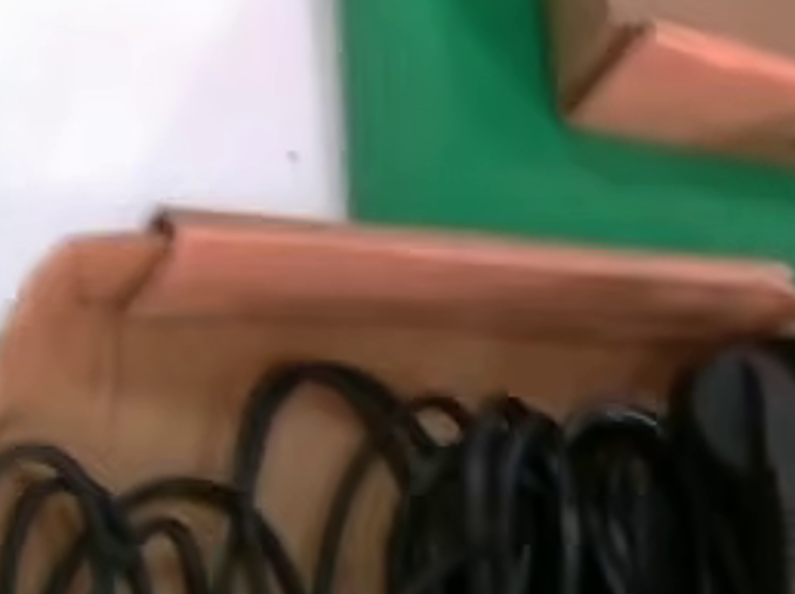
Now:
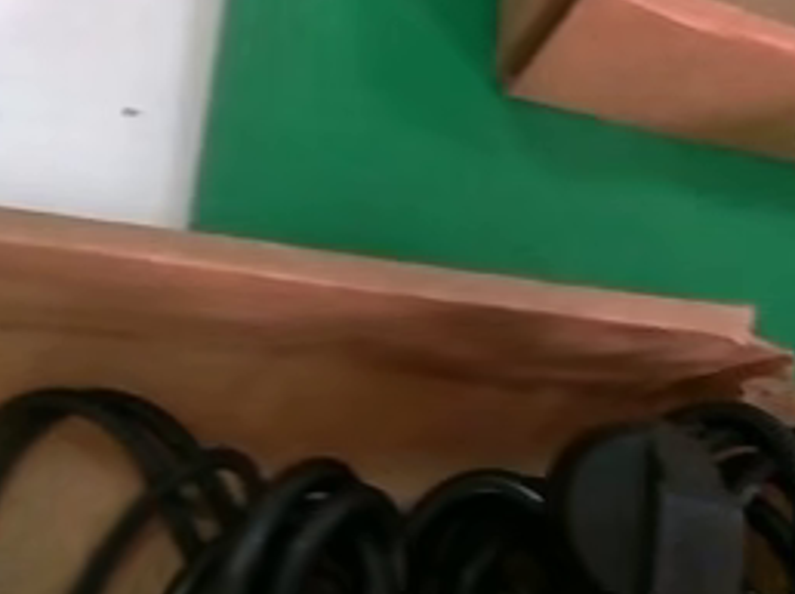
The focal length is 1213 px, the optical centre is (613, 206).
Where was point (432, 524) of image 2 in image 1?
[580, 443]
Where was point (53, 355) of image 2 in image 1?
[284, 340]
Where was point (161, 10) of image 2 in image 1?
[298, 75]
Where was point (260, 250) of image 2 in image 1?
[465, 241]
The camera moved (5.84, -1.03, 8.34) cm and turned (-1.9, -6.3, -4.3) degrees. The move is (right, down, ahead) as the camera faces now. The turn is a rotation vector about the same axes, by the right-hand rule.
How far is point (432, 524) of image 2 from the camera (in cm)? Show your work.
Same point in image 1: (580, 443)
Lens distortion: small
With the camera's turn undone = (580, 443) rotated by (1.9, 6.3, 4.3) degrees = (697, 404)
Shift in x = 697 − 432 = 265 px
Pixels from centre = 697 − 613 = 84 px
Depth = (focal length × move right − pixels from centre × move ahead) ÷ shift = (1213 × 5.84 − 84 × 8.34) ÷ 265 = (7083.92 − 700.56) ÷ 265 = 6383.36 ÷ 265 = 24.1 cm
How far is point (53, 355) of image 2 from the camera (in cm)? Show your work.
Same point in image 1: (284, 340)
Lens distortion: small
With the camera's turn undone = (284, 340) rotated by (1.9, 6.3, 4.3) degrees = (417, 277)
Shift in x = 417 − 53 = 364 px
Pixels from centre = 417 − 613 = -196 px
Depth = (focal length × move right − pixels from centre × move ahead) ÷ shift = (1213 × 5.84 − (-196) × 8.34) ÷ 364 = (7083.92 − (-1634.64)) ÷ 364 = 8718.56 ÷ 364 = 24.0 cm
